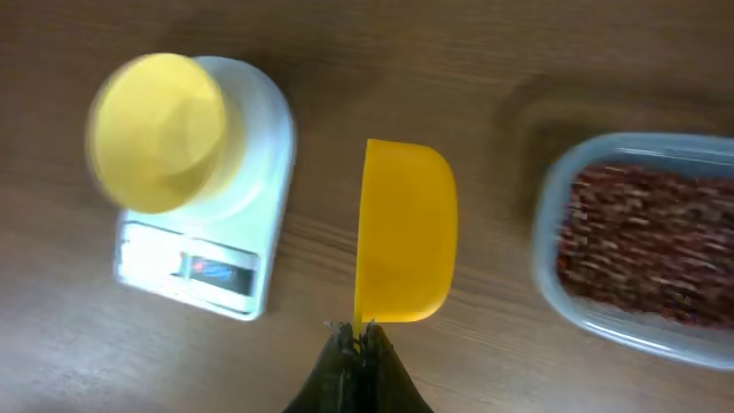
Moving sideways at a steady speed, the bowl near (692, 155) would exit the picture slowest by heading which way, left or right?
1: right 2: left
2
In which direction, left or right, would the scale near (195, 251) travel across the frame if it were brought toward the middle?
1: left 2: right
2
